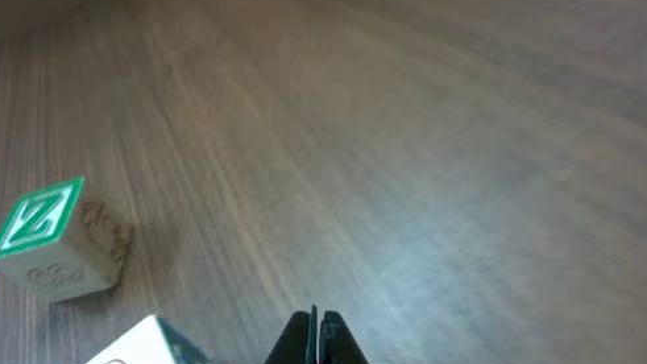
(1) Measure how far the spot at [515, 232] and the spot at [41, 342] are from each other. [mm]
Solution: 162 mm
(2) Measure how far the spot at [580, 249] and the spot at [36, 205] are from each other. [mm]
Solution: 176 mm
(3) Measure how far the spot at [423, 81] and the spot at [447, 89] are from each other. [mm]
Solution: 12 mm
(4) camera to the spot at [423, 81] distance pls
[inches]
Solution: 7.2 in
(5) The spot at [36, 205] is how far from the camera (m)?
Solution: 0.151 m
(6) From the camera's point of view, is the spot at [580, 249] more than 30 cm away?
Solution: No
